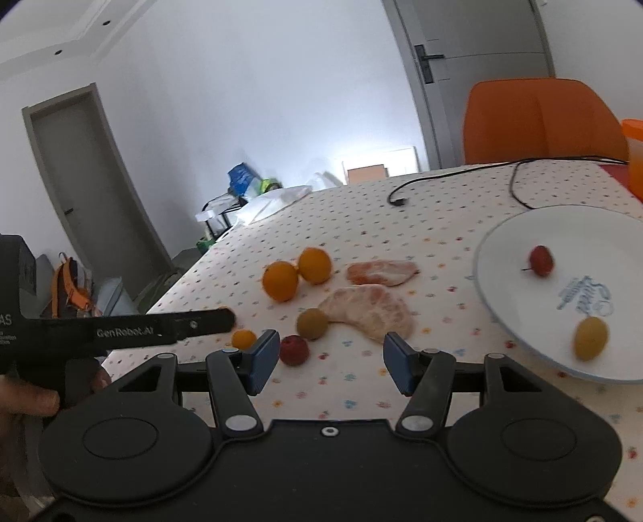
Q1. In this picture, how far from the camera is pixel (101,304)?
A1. ~123.7 centimeters

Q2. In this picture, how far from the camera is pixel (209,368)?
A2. ~8.0 centimeters

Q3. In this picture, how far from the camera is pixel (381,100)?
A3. ~151.8 centimeters

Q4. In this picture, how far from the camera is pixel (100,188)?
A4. ~196.3 centimeters

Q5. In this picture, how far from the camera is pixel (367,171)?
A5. ~175.0 centimeters

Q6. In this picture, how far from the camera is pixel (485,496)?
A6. ~3.4 centimeters

